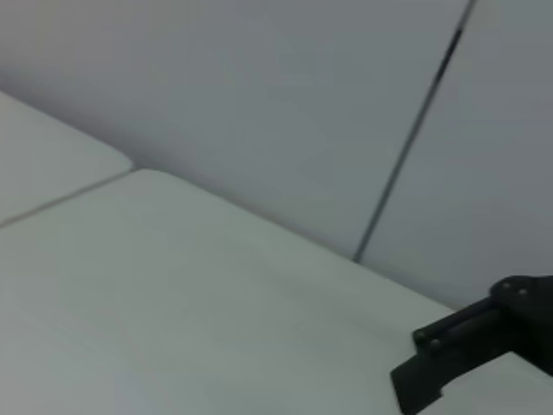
- Depth reading at the point at <360, 167>? (in centimeters)
= 83.0
- Camera-to-point at <326, 38> range? (in centimeters)
= 81.2
- What's the camera's distance to the point at <190, 260>? (in centimeters)
= 71.8
- How much distance separates the camera from the point at <247, 18>? (in centimeters)
= 82.3
- The point at <262, 386> is how far from the camera? (in centimeters)
= 59.5
